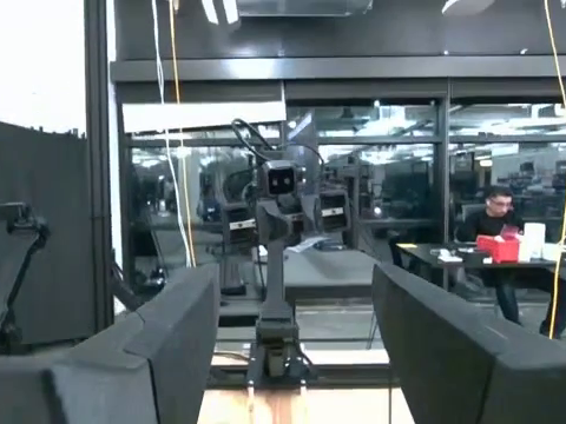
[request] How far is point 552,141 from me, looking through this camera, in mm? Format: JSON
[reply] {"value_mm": 3733}
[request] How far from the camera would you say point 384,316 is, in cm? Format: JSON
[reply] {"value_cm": 9.8}
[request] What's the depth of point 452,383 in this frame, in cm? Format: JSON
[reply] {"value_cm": 7.1}
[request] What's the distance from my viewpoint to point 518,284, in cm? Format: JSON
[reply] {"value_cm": 301.4}
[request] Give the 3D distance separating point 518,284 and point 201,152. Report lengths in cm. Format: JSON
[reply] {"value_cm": 283.8}
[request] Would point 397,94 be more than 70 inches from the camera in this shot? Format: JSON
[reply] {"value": true}
